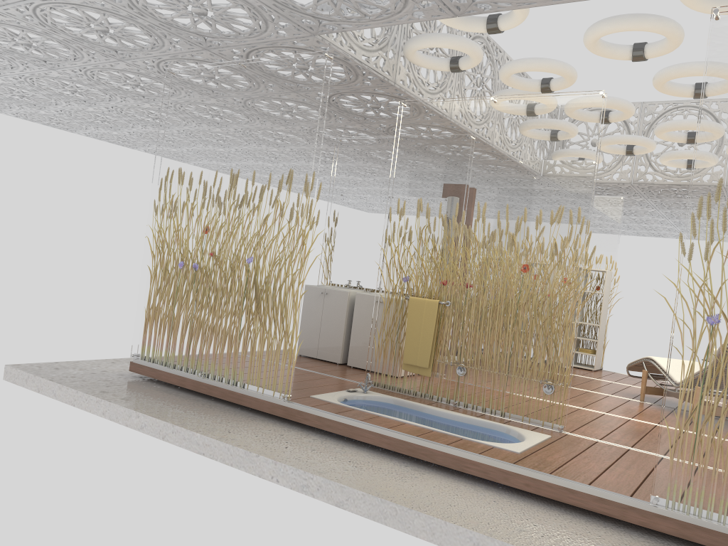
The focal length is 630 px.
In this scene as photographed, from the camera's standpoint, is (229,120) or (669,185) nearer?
(229,120)

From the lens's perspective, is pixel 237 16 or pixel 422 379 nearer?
pixel 237 16

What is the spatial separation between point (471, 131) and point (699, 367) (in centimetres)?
283

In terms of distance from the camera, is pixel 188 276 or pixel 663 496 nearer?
pixel 663 496

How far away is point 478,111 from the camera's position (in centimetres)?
531

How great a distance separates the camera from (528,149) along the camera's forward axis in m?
5.05

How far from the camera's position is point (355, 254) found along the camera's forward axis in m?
7.38

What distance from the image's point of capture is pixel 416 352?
5376mm

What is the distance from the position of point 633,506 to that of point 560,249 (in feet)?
6.83

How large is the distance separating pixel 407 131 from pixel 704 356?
3297mm

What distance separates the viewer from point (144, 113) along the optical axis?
8569mm

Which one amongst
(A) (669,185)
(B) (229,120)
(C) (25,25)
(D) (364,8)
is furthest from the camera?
(A) (669,185)

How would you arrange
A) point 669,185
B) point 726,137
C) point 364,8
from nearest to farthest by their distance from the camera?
point 726,137
point 364,8
point 669,185

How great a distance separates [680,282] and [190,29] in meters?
4.10

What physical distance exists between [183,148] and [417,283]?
2.34 metres

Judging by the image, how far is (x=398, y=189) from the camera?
5684 millimetres

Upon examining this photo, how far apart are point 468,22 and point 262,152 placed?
1889 mm

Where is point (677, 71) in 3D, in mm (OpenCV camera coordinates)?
(2654, -1704, 5332)

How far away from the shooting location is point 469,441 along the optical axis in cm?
417

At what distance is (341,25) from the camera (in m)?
4.62

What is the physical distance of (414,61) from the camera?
19.0 feet

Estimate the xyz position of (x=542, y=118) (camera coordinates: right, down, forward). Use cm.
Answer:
(141, -123, 501)

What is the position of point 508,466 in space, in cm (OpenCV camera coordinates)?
(85, 114, 371)
